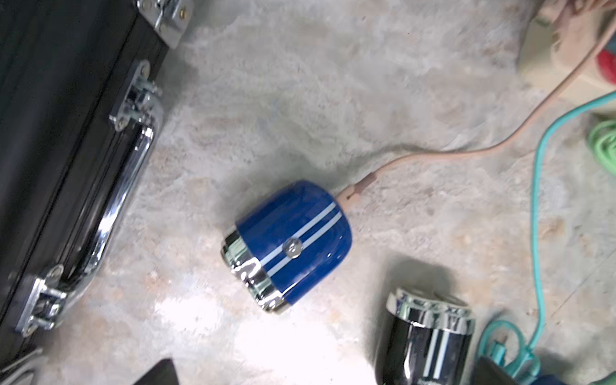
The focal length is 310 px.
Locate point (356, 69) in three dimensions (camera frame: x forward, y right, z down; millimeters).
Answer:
(206, 33, -77)

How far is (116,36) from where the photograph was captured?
136mm

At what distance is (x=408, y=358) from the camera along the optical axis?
187 mm

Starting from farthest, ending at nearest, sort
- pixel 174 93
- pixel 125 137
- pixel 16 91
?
pixel 174 93, pixel 125 137, pixel 16 91

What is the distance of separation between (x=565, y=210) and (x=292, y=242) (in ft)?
0.67

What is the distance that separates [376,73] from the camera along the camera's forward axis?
0.678ft

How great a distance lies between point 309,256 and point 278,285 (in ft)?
0.07

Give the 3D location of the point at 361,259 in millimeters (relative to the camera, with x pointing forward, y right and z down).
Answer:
(208, 37, 43)

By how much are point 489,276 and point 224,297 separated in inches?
7.28

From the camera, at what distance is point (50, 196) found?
13.6 centimetres

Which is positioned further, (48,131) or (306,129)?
(306,129)

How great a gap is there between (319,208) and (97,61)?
0.12 meters

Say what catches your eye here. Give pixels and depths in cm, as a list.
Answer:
- black case (10, 104): 13.2 cm
- power strip (543, 44): 19.4 cm

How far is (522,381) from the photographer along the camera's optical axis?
0.21 metres

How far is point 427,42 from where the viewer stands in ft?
0.68

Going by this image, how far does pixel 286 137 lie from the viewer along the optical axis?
204 mm

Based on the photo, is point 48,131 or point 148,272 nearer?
point 48,131

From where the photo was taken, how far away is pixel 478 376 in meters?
0.09
